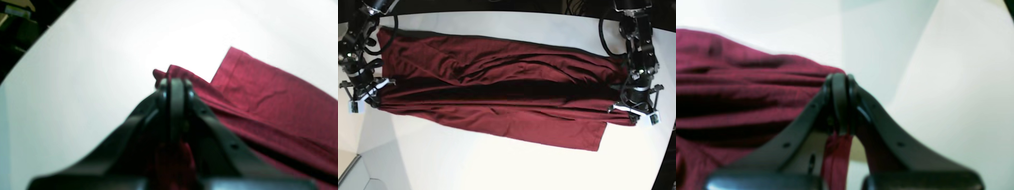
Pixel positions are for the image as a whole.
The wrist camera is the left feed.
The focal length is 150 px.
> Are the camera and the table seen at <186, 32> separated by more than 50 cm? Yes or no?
No
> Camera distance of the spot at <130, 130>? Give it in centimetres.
7.1 cm
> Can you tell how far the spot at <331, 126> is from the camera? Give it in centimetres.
18.8 cm
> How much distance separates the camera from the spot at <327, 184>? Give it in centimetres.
16.2 cm
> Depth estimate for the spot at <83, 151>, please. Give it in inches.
7.2 in
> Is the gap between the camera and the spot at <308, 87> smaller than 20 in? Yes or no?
Yes
